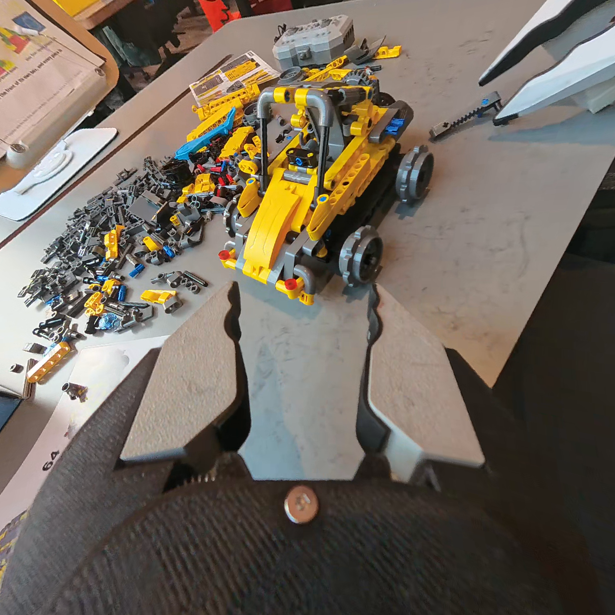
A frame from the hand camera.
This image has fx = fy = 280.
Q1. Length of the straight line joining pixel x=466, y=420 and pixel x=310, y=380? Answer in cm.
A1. Looks like 11.2 cm.

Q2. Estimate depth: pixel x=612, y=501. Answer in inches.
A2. 7.4 in from the camera.

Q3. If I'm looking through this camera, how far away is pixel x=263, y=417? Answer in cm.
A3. The depth is 16.9 cm.

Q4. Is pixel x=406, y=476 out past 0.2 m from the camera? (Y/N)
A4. N

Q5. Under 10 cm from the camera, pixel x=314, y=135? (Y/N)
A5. N

